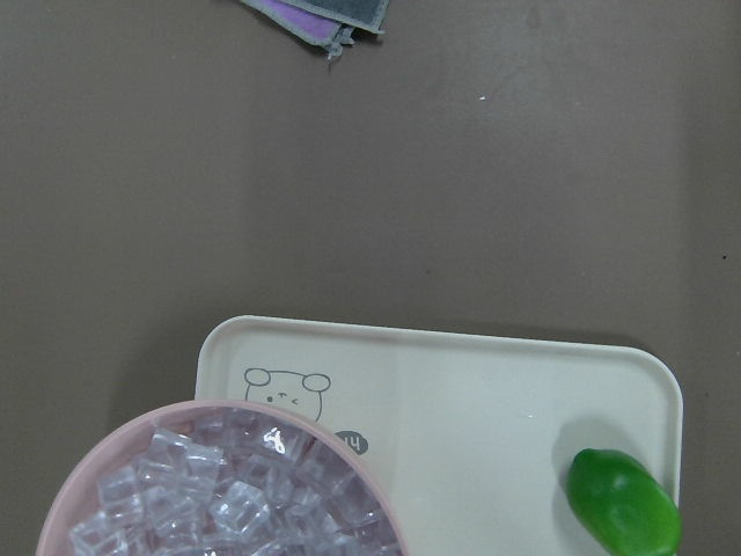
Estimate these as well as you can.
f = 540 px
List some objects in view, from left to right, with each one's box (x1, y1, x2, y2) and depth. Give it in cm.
1. pink bowl: [36, 400, 409, 556]; 28.5 cm
2. clear plastic cube: [97, 466, 144, 528]; 29.4 cm
3. clear plastic cube: [135, 429, 192, 489]; 29.7 cm
4. clear plastic cube: [142, 487, 204, 541]; 29.9 cm
5. clear plastic cube: [178, 444, 222, 505]; 29.6 cm
6. clear plastic cube: [193, 412, 225, 447]; 29.6 cm
7. white tray: [196, 316, 682, 556]; 34.6 cm
8. clear plastic cube: [208, 481, 271, 537]; 30.0 cm
9. clear plastic cube: [222, 408, 261, 452]; 29.1 cm
10. clear plastic cube: [257, 415, 314, 462]; 28.8 cm
11. clear plastic cube: [284, 502, 339, 542]; 29.4 cm
12. clear plastic cube: [296, 441, 354, 493]; 28.6 cm
13. clear plastic cube: [331, 475, 381, 526]; 28.3 cm
14. clear plastic cube: [352, 513, 398, 554]; 27.6 cm
15. green pepper: [566, 448, 681, 556]; 29.5 cm

